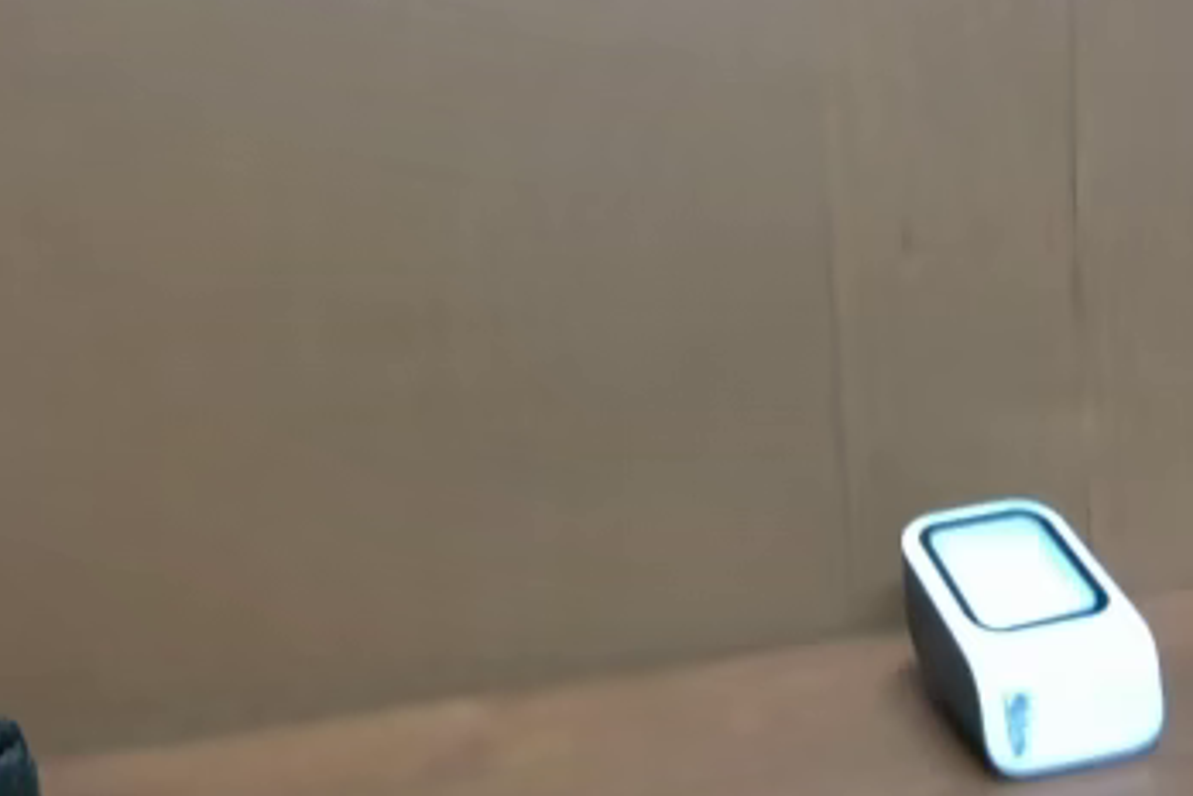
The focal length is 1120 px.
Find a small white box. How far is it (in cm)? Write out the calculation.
Position in the image: (1030, 636)
Edge pixels: (1003, 501), (1061, 770)
Size in pixels = √((1061 - 1003)² + (770 - 501)²) = 275 px
Actual size ≈ 14.2 cm
Distance = focal length × actual size / size in pixels = 1120 × 14.2 / 275 = 57.8 cm
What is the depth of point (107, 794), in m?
0.620
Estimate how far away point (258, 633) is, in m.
0.690
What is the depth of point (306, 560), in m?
0.679
